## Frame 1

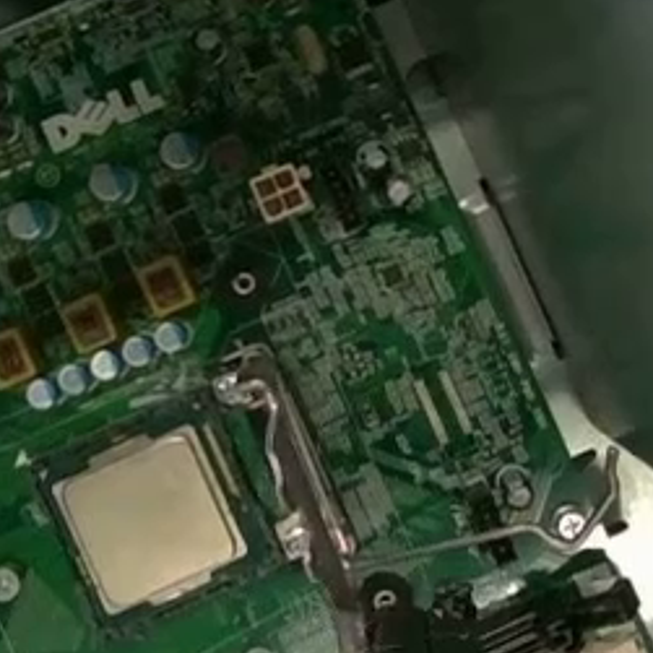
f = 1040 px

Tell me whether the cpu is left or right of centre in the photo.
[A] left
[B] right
[A] left

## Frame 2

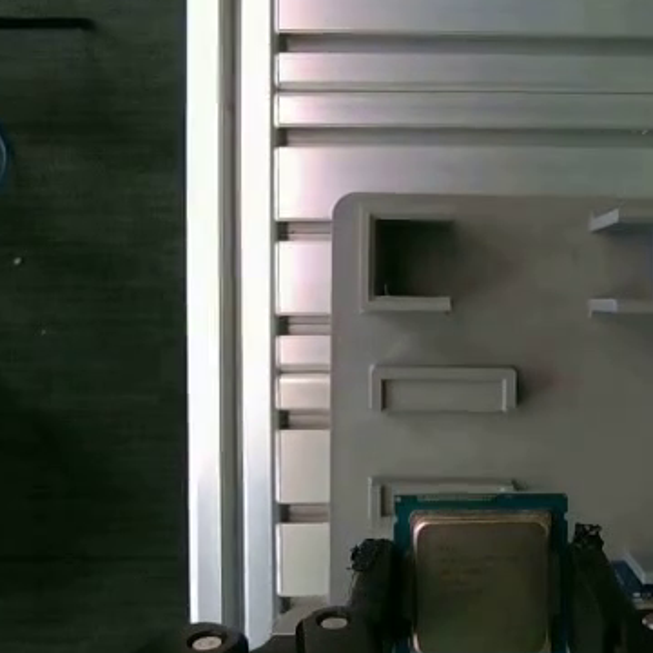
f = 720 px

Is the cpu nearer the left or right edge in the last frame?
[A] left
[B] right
[B] right

